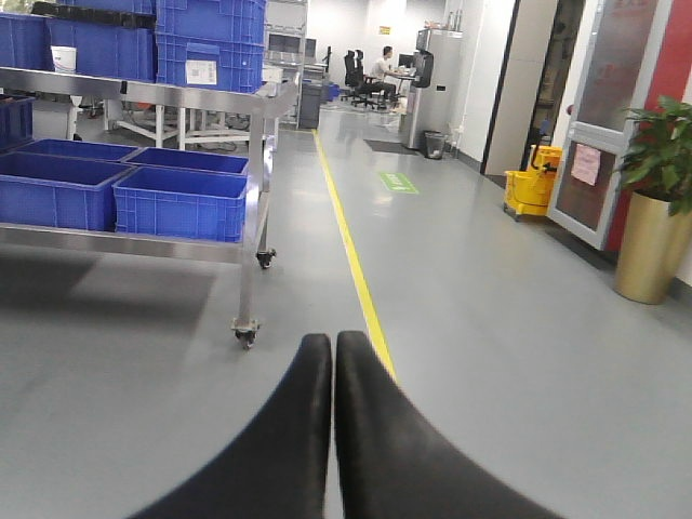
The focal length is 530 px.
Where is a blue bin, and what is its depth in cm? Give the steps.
Position in the image: (159, 200)
Opposite edges: (116, 197), (243, 209)
Apparent span = sqrt((243 - 116)**2 + (209 - 197)**2) = 128 px
Physical span ~ 39.1 cm
Depth = focal length * physical span / apparent span = 530 * 39.1 / 128 = 161.9 cm
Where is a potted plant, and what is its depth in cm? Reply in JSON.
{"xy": [656, 161], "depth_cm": 248.4}
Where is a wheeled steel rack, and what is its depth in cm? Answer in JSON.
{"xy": [265, 108], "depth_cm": 154.6}
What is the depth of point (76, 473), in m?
1.26
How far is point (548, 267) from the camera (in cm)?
302.3
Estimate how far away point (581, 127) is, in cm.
330.1
